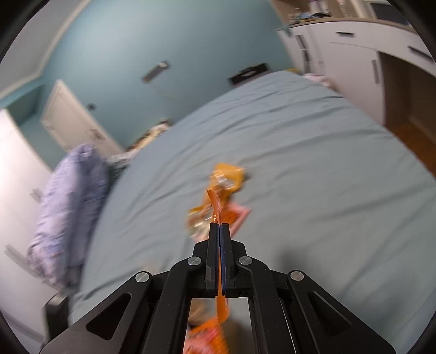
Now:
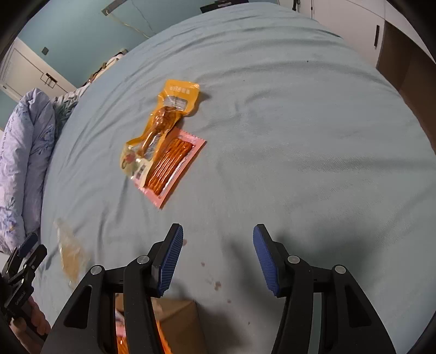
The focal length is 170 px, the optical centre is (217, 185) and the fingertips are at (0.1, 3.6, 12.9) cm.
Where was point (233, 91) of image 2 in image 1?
[266, 171]
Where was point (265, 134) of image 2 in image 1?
[290, 202]
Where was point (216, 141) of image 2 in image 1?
[257, 209]
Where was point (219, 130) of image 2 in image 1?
[259, 202]
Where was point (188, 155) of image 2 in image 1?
[239, 220]
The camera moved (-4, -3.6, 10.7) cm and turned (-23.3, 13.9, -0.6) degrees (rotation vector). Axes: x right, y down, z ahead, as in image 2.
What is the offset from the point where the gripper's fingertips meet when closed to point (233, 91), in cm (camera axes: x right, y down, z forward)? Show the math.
In image 1: (266, 171)
Lens distortion: too large to triangulate
Estimated depth ~ 26.0 cm
Right of the camera ~ 2.7 cm
Down from the camera ~ -16.4 cm
From the fingertips = (right, down, depth) - fingertips = (2.7, -16.4, 26.0) - (0.1, 3.6, 12.9) = (2.6, -20.0, 13.1) cm
Between the fingers? no
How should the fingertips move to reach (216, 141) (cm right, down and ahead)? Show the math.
In image 1: (257, 209)
Lens distortion: small
Without the rotation = (257, 209) rotated by (23.3, -13.9, 0.6) degrees = (215, 139)
Disparity in y = 139 - 141 = -2 px, too small to triangulate
Estimated depth ~ 23.8 cm
Right of the camera ~ -0.2 cm
Down from the camera ~ -6.4 cm
From the fingertips = (right, down, depth) - fingertips = (-0.2, -6.4, 23.8) - (0.1, 3.6, 12.9) = (-0.3, -10.0, 10.9) cm
Between the fingers? no
